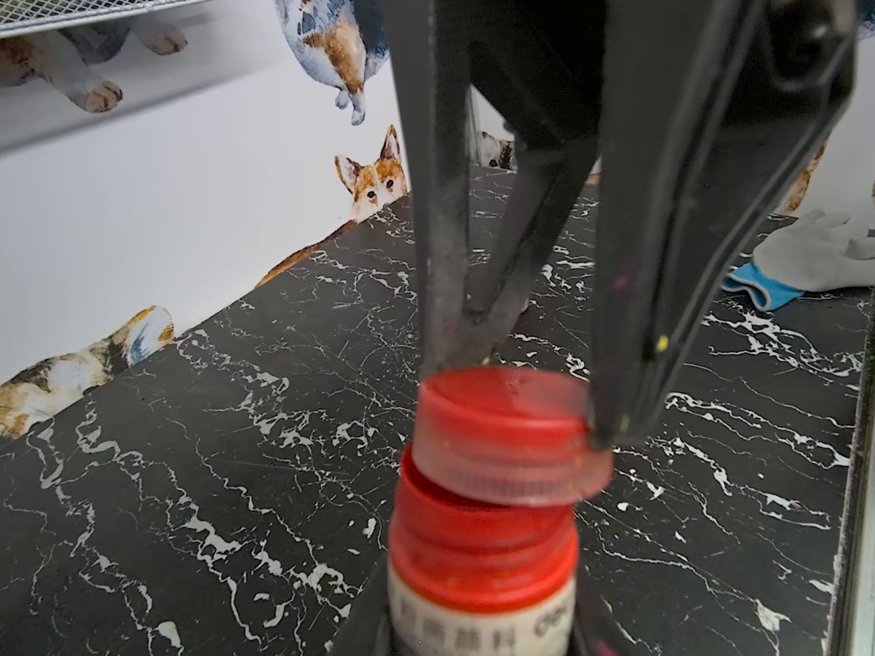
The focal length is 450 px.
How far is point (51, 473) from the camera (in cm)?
43.5
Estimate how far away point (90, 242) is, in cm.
52.4
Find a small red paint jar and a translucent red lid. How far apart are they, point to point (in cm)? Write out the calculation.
Small red paint jar: pixel (480, 560), depth ≈ 6.4 cm
Translucent red lid: pixel (503, 430), depth ≈ 6.4 cm
Gap across the image ≈ 1.8 cm
Depth gap = 6.4 − 6.4 = 0.0 cm
Straight-line distance = √(gap across the image² + depth gap²) = √(1.8² + 0.0²) = 1.8 cm
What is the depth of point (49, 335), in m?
0.515
